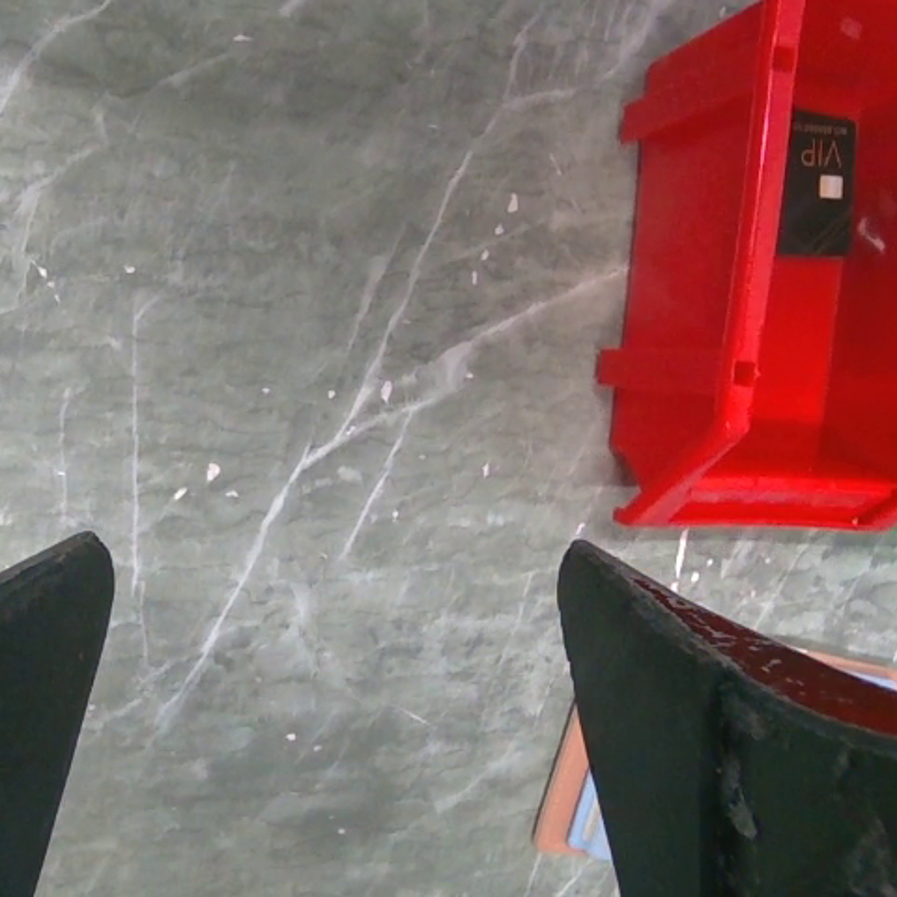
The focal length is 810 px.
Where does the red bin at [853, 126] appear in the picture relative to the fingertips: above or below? above
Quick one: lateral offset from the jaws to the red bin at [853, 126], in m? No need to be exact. right 0.20 metres
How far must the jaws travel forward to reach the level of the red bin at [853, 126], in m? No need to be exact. 0.23 metres
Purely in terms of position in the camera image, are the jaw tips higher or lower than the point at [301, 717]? higher
